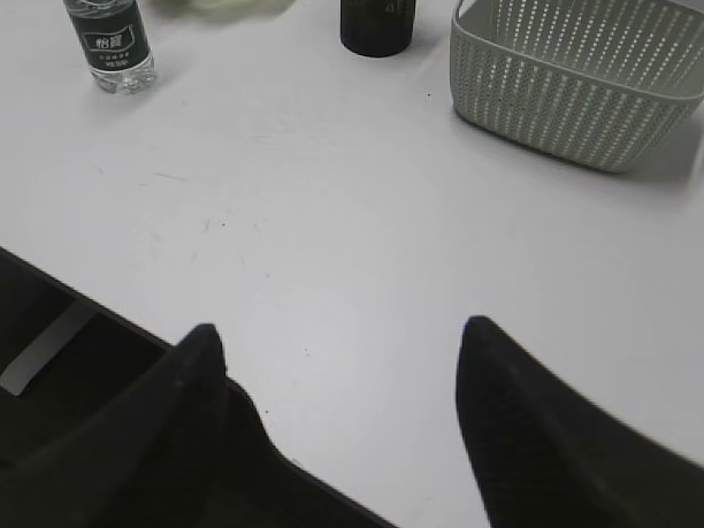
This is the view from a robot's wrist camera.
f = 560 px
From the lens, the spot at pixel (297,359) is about 37 centimetres away.
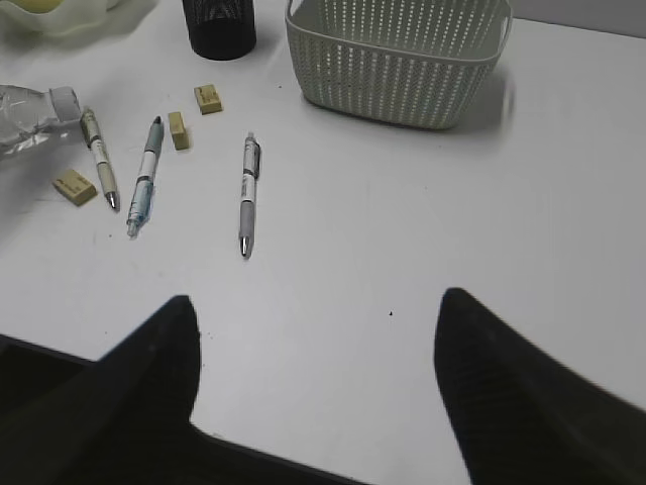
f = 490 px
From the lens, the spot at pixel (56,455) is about 6 centimetres away.
